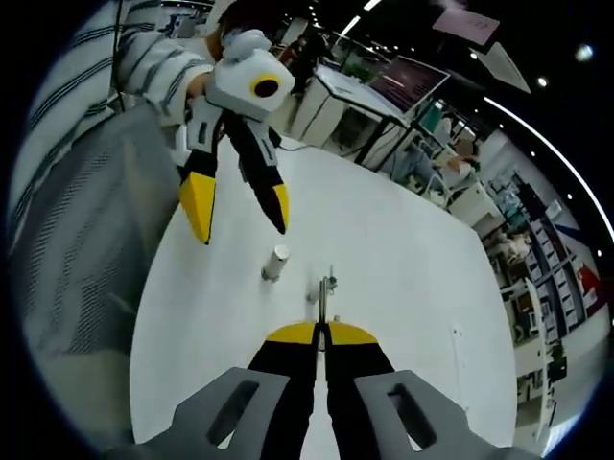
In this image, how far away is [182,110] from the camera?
161 millimetres

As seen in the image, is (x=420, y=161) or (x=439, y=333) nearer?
(x=439, y=333)

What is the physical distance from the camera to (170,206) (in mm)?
253

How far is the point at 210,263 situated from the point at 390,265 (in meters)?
0.32

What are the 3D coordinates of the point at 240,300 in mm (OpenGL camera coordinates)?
(-94, -81, -228)

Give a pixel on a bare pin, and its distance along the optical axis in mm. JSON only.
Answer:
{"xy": [276, 263], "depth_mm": 225}

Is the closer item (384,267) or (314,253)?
(314,253)

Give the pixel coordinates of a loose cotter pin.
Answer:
[323,305]

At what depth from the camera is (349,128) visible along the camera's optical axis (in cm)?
227.5

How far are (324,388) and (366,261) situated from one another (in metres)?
0.23

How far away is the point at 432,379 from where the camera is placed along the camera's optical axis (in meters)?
0.26

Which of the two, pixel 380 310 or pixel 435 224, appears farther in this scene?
pixel 435 224

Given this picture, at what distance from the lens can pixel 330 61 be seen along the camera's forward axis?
288.9 cm

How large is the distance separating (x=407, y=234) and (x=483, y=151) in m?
5.75

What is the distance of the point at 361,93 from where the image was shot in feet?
1.91

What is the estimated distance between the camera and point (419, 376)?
10.13 inches

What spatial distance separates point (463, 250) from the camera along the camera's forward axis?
0.61 metres

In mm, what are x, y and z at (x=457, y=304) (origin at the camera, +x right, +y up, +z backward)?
(366, -183, -416)

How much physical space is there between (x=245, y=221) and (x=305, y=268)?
0.12 m
